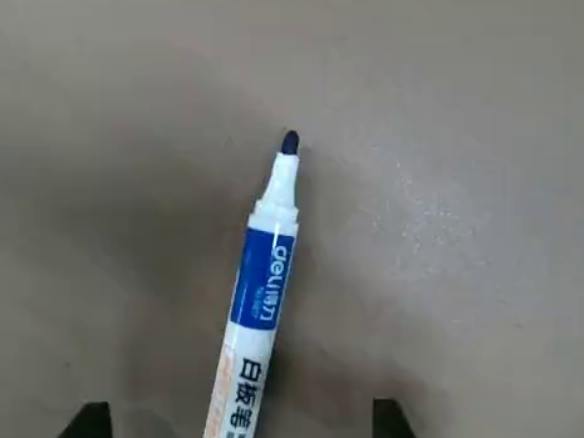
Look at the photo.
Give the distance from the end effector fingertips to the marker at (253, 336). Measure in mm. 30
